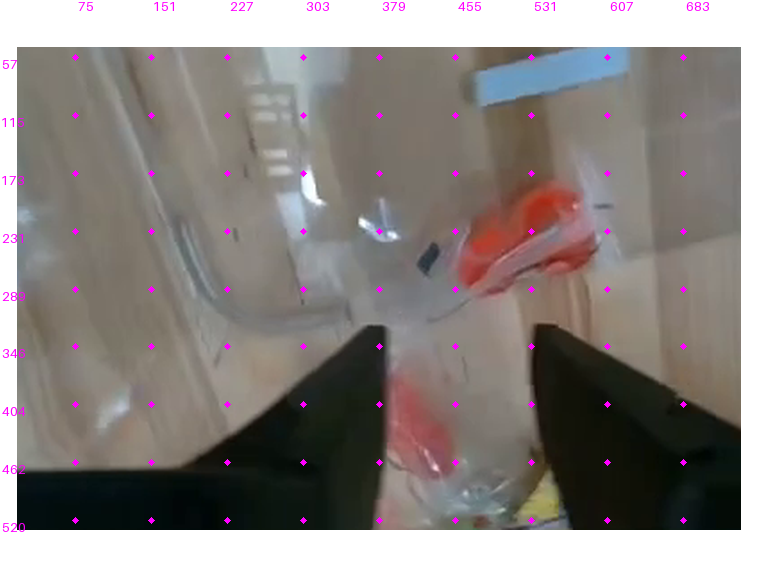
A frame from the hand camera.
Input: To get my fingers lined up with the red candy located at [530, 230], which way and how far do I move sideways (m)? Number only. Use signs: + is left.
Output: -0.025
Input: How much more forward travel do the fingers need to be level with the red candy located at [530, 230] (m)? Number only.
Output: 0.071
